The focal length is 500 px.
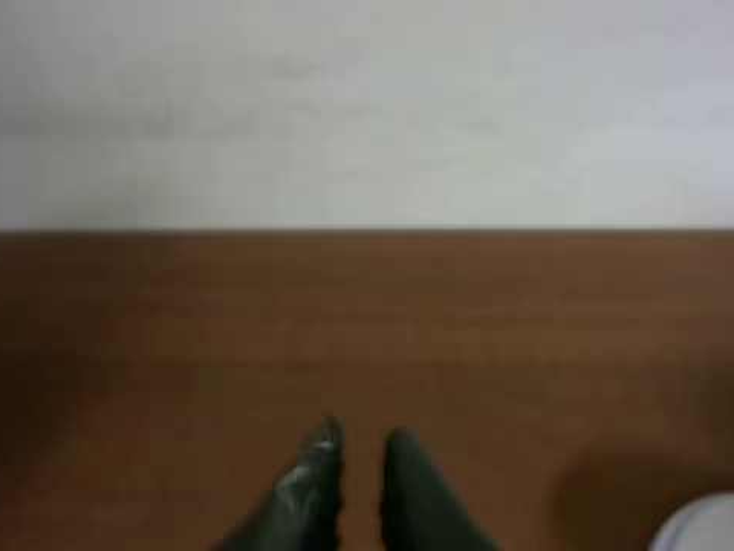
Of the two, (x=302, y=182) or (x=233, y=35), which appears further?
(x=302, y=182)

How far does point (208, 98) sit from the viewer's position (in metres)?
0.402

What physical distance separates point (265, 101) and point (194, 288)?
7.31 inches

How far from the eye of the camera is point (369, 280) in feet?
1.531

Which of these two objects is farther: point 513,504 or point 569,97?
point 569,97

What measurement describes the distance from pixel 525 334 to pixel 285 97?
0.279 m

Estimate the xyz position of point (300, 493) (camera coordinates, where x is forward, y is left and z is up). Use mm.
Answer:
(67, 9, -29)

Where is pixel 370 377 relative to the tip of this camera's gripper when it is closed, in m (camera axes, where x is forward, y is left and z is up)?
(0.306, -0.003, -0.048)

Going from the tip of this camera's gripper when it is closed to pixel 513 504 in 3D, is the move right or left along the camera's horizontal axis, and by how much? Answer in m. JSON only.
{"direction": "right", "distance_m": 0.099}

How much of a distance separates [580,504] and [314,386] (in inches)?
8.22

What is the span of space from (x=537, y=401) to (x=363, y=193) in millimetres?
239

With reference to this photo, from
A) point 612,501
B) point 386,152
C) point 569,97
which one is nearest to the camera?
point 612,501

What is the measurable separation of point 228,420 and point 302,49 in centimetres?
28.6

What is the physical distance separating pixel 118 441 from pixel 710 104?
53.1 centimetres

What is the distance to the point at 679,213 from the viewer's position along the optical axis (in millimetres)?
475

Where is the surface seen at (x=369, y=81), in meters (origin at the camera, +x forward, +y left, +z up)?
(0.387, -0.002, 0.151)

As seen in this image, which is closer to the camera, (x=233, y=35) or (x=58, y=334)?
(x=233, y=35)

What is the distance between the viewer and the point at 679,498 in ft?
1.083

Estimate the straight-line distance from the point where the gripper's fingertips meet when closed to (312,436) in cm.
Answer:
29.1

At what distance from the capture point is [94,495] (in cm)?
35.0

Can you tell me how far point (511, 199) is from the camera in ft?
1.542

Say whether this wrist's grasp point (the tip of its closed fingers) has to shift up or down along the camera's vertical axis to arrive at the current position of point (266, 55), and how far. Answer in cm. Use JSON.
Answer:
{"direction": "up", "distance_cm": 20.0}

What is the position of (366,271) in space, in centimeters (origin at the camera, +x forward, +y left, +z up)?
(47.4, 0.1, 0.4)

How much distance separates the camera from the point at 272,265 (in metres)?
0.485

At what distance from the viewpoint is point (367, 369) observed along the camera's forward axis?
40.6cm

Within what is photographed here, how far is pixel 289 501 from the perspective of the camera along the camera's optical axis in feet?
0.212

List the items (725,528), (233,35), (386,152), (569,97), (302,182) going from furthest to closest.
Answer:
(302,182)
(386,152)
(569,97)
(233,35)
(725,528)
